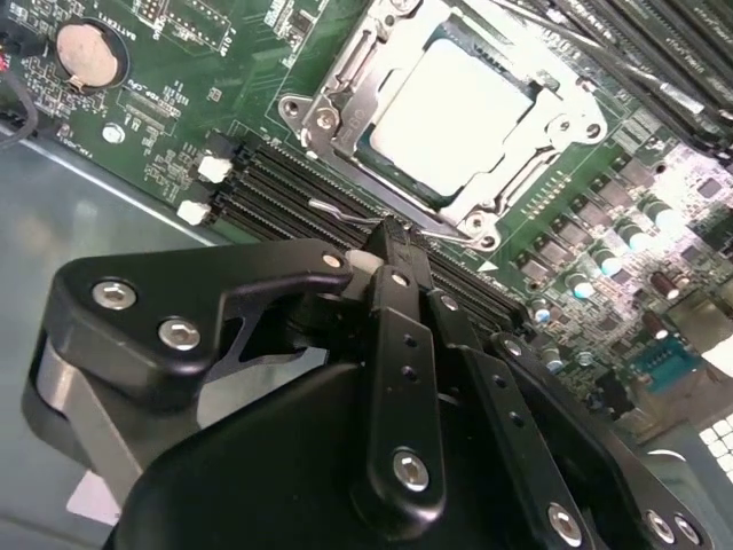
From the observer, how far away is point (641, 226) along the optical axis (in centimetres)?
18.1

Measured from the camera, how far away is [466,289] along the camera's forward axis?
0.200 metres

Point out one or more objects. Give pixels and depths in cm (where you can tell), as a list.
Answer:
- cpu cover (559, 112): 15.6 cm
- thin wire locking lever (338, 213)
- coin battery (89, 54): 15.1 cm

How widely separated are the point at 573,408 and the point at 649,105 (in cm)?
11.4

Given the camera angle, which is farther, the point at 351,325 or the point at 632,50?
the point at 632,50

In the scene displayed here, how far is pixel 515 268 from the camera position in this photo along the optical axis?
195mm

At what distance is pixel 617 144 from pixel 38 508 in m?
0.318

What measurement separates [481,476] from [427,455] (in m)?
0.016

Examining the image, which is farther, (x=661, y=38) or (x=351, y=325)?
(x=661, y=38)

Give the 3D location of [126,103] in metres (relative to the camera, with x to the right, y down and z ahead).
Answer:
(-0.087, -0.062, 0.165)

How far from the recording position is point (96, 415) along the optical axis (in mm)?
66

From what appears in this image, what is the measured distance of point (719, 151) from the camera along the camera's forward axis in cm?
15.0

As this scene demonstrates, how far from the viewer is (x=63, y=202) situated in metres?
0.162

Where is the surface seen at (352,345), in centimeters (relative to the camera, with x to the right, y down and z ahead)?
(-0.3, 1.7, 10.6)

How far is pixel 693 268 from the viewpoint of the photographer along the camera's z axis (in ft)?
0.627

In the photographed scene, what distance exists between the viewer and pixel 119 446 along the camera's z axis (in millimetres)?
63

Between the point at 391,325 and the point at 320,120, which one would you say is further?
the point at 320,120
